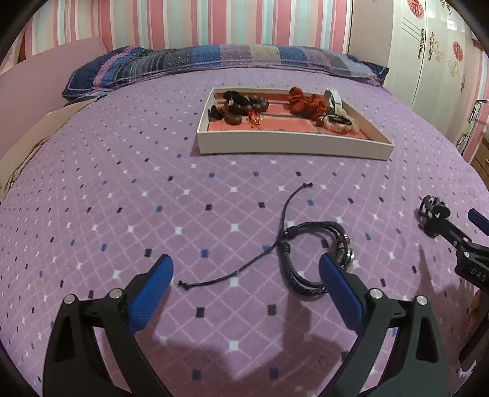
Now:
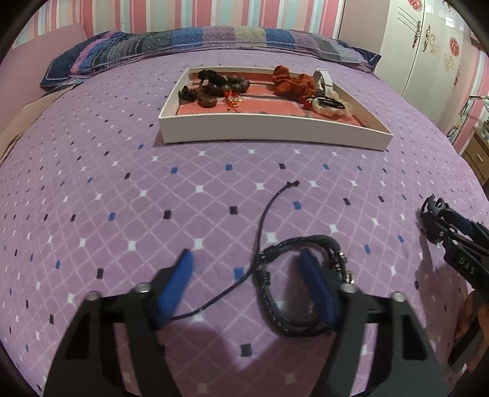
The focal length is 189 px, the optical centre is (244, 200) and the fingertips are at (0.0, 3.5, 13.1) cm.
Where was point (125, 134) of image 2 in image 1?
[162, 145]
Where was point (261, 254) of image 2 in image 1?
[284, 231]
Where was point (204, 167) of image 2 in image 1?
[236, 173]
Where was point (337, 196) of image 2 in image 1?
[342, 196]
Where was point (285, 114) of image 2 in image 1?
[300, 131]
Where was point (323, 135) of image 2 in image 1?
[332, 148]
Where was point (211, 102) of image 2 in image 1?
[237, 120]
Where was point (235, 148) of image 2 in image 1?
[259, 159]
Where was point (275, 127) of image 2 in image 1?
[292, 142]
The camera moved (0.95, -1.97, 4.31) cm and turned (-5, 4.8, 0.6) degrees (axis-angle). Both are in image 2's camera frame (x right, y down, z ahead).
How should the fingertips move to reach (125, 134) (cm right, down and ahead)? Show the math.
In image 1: (162, 145)
Lens distortion: too large to triangulate
Depth ≈ 21.4 cm
Right of the camera ≈ -16.8 cm
Down from the camera ≈ -9.2 cm
Offset = (right, down, depth) − fingertips = (-16.8, -9.2, 21.4) − (0.0, 3.5, 13.1) = (-16.8, -12.7, 8.3) cm
If I closed now, would that point be between the fingertips? no
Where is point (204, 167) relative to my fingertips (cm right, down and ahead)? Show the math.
In image 1: (236, 173)
Lens distortion: too large to triangulate
Depth ≈ 17.7 cm
Right of the camera ≈ -3.9 cm
Down from the camera ≈ -3.1 cm
Offset = (right, down, depth) − fingertips = (-3.9, -3.1, 17.7) − (0.0, 3.5, 13.1) = (-3.9, -6.6, 4.6) cm
If I closed now, would that point be between the fingertips? no
